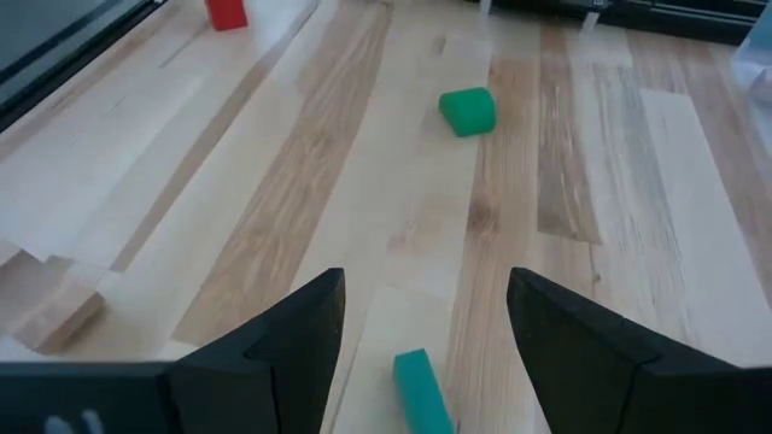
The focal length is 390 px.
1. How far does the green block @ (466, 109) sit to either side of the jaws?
Lining my fingers up with the green block @ (466, 109) takes a sideways move of 45 millimetres to the right.
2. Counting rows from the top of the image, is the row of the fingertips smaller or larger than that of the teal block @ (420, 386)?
The row number is smaller for the fingertips.
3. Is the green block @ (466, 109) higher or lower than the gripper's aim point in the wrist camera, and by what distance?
The vertical component of the green block @ (466, 109)'s offset from the gripper axis, in the wrist image, is 31 millimetres up.
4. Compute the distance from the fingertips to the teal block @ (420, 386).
The distance separating the teal block @ (420, 386) from the fingertips is 73 millimetres.
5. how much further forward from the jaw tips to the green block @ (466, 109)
Along where the gripper points, the separation between its tips and the green block @ (466, 109) is 198 millimetres.
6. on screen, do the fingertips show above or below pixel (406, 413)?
The fingertips appear above pixel (406, 413) in the picture.
